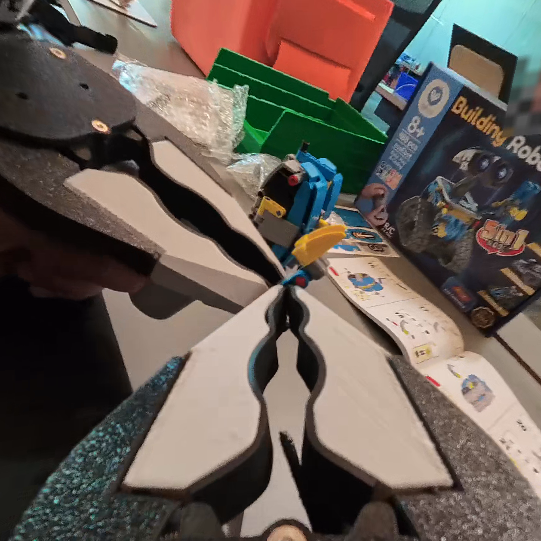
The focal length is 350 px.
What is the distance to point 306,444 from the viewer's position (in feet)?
0.229

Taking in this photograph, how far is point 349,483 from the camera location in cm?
6.0

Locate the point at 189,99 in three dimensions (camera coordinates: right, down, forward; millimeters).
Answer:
(-108, -224, 526)

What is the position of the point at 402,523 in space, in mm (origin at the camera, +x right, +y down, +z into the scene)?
(23, 43, 51)

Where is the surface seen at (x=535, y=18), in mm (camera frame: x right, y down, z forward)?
(2553, -2345, 3589)

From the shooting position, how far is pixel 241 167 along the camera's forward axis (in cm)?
48.0

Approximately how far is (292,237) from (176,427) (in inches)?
10.51

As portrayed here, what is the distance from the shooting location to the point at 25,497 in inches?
5.54

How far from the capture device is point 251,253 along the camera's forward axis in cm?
17.0

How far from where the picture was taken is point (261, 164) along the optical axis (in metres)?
0.478

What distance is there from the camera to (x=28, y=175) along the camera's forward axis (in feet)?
0.416

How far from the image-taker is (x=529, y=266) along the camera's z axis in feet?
1.394

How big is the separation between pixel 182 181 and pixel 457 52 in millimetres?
2259

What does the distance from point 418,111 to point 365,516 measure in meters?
0.588

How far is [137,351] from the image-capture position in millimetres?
242
